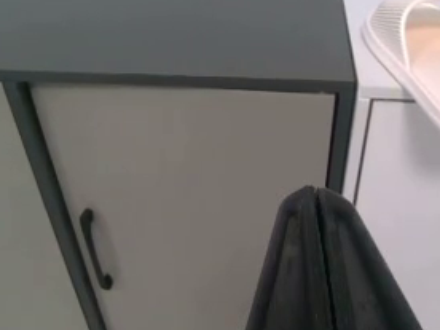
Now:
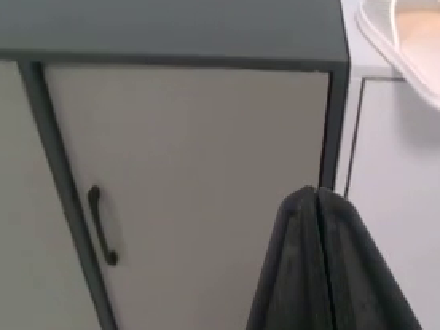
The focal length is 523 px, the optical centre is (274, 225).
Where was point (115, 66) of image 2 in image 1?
[107, 86]
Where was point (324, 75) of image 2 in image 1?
[329, 97]
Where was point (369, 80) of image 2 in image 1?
[377, 101]
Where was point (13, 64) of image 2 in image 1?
out of view
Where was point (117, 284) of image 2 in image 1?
[112, 308]
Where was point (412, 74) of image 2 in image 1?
[425, 98]
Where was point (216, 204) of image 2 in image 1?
[215, 228]
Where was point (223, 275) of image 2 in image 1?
[223, 298]
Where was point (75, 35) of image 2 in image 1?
[65, 54]
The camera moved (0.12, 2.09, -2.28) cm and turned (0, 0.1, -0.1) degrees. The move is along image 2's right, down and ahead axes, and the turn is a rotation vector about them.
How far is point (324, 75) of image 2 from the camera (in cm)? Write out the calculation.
In image 1: (329, 97)
Lens distortion: small
Without the rotation = (329, 97) rotated by (0, -0.1, 0.1) degrees = (328, 97)
Parallax in y = 97 − 75 = 22 px
Pixels from centre = 97 − 225 = -128 px
Depth = (focal length × move down − pixels from centre × move ahead) / parallax = (523 × 2.09 − (-128) × (-2.28)) / 22 = (1093.07 − 291.84) / 22 = 801.23 / 22 = 36.4 cm
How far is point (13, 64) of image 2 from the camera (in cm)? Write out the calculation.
In image 1: out of view, so can't triangulate
Estimated depth ≈ 36.9 cm
